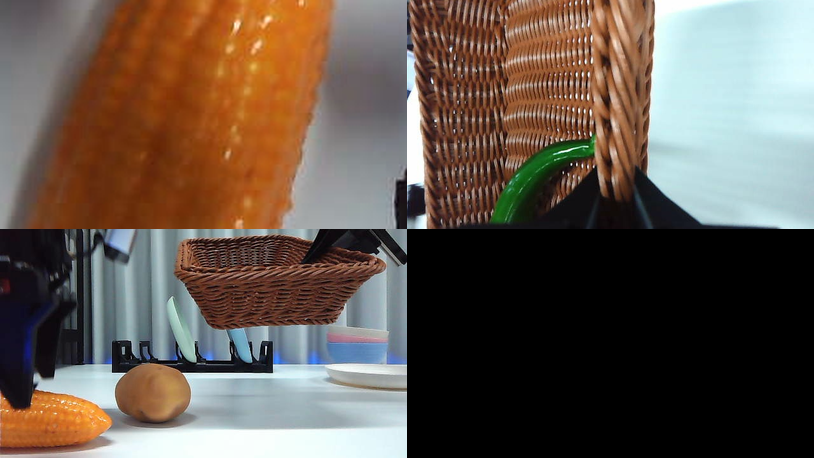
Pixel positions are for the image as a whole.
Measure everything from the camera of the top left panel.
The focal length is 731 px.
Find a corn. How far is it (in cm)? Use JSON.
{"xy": [175, 160], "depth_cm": 14.3}
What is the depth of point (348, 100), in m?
0.18
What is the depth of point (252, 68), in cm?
14.0
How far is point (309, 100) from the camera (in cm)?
15.3
